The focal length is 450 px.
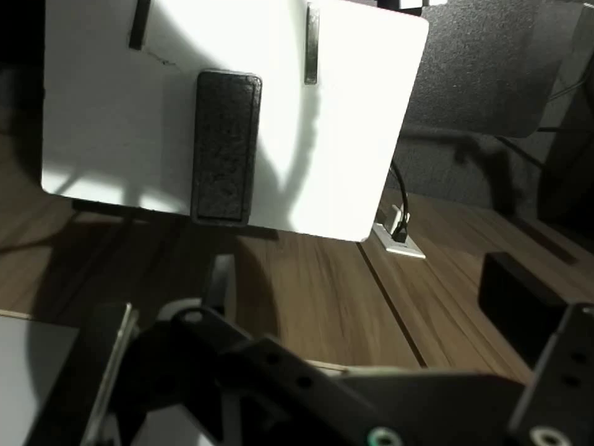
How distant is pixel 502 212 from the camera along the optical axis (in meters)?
1.41

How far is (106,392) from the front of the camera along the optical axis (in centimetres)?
8.6

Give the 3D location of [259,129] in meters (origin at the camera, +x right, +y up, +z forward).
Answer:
(-0.032, 0.079, 0.386)

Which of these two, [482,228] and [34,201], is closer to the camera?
[34,201]

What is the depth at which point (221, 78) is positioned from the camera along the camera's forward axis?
1.196ft

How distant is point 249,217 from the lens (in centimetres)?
39.5

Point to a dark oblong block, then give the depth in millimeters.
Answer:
(226, 148), 377 millimeters

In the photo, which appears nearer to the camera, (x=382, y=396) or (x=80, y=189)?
(x=382, y=396)

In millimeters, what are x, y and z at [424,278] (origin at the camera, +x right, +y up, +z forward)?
(221, -96, 798)

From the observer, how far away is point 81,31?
0.35m

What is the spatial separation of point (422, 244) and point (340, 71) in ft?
2.13

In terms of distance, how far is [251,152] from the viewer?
1.253ft

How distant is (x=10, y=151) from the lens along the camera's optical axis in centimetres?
85.7

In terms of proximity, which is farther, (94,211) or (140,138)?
(94,211)

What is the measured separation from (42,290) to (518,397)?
52.7 centimetres

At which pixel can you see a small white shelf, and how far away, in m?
(118, 124), 0.378 m

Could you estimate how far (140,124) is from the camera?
379 mm

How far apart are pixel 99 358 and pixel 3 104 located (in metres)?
1.32

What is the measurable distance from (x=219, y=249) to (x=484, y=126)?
416 millimetres
